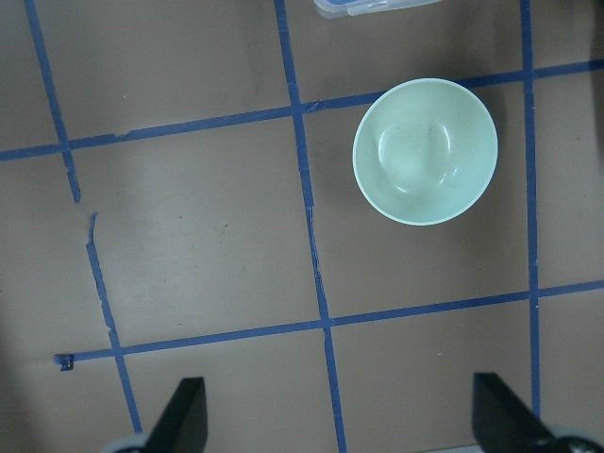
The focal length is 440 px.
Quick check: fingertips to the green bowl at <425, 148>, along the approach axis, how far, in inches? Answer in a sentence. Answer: In the gripper's forward direction, the gap from the tips to the green bowl at <425, 148> measures 12.3 inches.
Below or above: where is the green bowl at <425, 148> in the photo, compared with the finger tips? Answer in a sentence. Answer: The green bowl at <425, 148> appears above the finger tips in the photo.
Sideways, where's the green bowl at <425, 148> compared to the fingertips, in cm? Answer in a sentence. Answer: Laterally, the green bowl at <425, 148> lies away from the gripper tips by 11.3 centimeters right.
